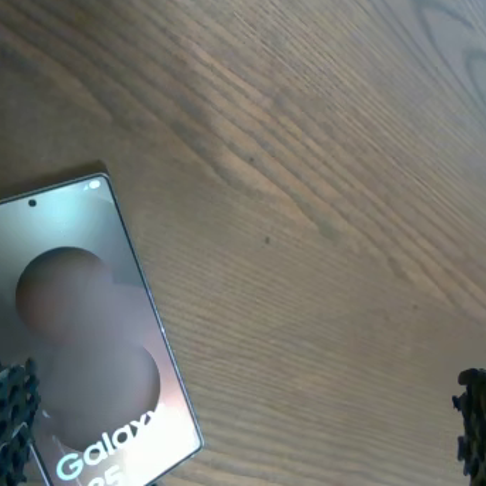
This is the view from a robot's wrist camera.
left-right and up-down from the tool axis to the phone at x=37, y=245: Left by 10.3 cm; down by 2.8 cm.
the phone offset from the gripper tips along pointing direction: 11.8 cm.
